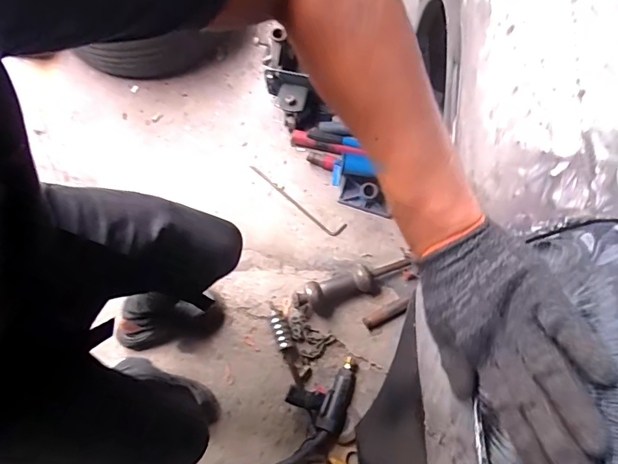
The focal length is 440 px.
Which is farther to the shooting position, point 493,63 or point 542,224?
point 493,63

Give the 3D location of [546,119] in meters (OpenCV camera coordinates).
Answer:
(0.183, -0.086, 0.339)

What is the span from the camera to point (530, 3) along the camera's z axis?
0.39 m

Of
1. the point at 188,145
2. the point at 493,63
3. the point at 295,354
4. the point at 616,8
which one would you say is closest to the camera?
the point at 616,8

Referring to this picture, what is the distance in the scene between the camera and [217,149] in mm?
1430

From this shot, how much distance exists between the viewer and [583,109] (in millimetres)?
312

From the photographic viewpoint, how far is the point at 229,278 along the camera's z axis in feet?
4.13

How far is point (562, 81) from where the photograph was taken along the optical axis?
329mm

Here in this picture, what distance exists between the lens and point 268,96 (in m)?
1.46

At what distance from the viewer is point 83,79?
1510 millimetres

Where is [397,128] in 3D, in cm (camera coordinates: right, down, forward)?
(6.1, -7.2, 30.6)

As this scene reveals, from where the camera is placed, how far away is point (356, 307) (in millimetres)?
1219

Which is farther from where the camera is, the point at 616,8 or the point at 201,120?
the point at 201,120

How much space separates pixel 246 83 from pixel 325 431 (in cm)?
110.6

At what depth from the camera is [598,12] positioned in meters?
0.32

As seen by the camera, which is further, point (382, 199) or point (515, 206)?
point (382, 199)

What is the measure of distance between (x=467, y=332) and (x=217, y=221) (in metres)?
0.60

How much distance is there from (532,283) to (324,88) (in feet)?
0.64

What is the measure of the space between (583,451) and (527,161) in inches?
8.06

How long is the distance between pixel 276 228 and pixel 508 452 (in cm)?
104.6

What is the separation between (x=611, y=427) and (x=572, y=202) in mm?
141

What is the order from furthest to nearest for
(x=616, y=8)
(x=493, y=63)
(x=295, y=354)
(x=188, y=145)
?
(x=188, y=145) → (x=295, y=354) → (x=493, y=63) → (x=616, y=8)

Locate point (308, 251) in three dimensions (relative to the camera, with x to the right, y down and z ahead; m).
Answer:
(-0.001, 0.058, 1.296)
